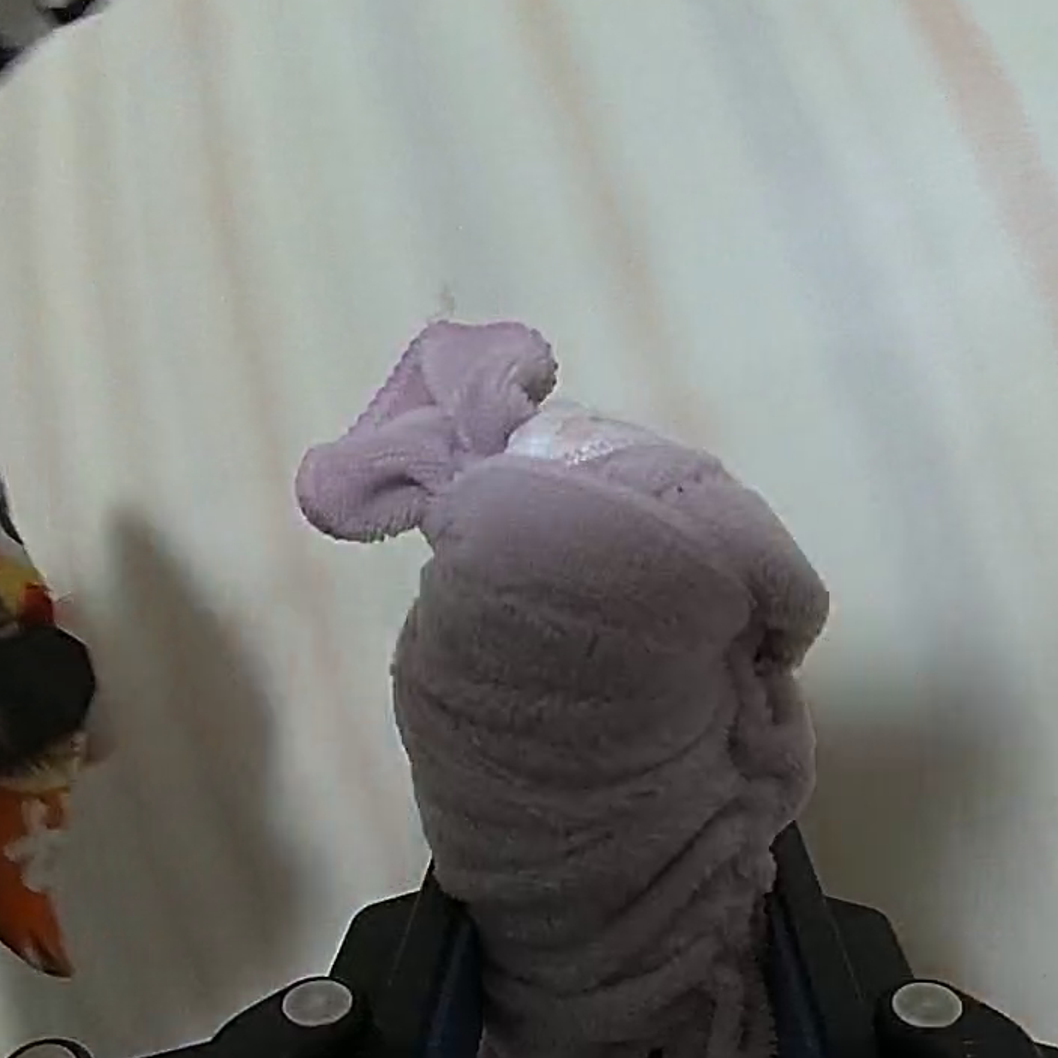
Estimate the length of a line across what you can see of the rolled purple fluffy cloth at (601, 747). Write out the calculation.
Real size ≈ 4.2 cm
Edges: (413, 789), (804, 703)
Size in pixels = √((804 - 413)² + (789 - 703)²) = 400 px
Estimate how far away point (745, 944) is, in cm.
9.0
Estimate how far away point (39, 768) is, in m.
0.16
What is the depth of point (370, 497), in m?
0.10
